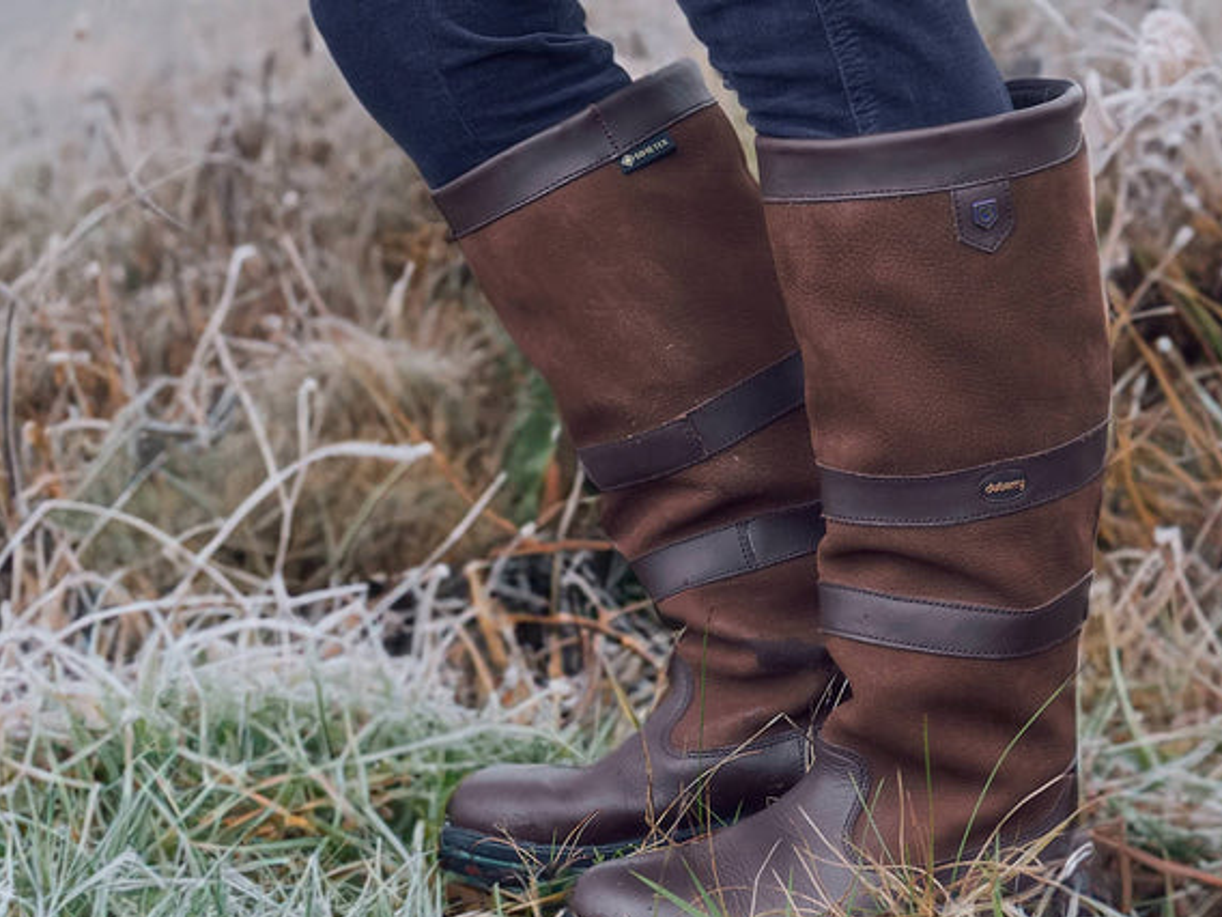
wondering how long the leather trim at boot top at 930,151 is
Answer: I'd guess 150 mm.
